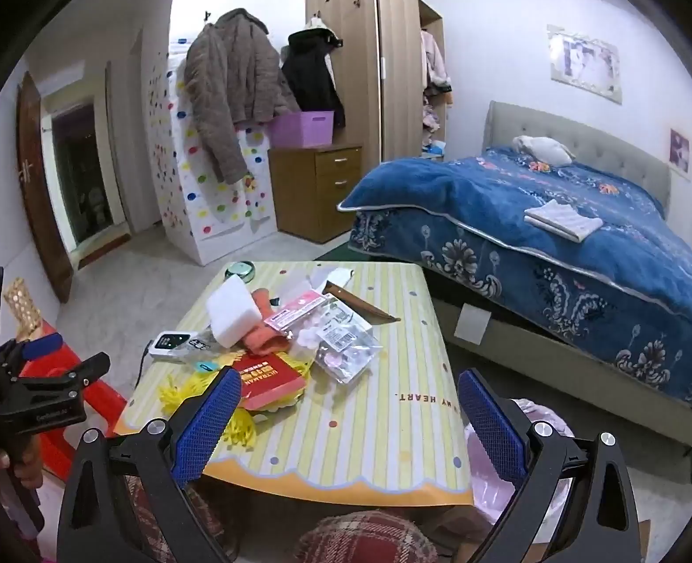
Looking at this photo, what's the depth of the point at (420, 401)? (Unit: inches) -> 12 inches from the camera.
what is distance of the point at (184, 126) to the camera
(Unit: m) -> 1.11 meters from the camera.
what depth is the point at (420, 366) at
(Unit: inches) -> I'd say 14 inches.
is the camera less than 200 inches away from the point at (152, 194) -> yes
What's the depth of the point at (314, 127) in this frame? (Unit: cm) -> 141 centimeters, roughly.
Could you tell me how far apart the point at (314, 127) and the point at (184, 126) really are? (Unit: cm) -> The distance is about 75 centimeters.
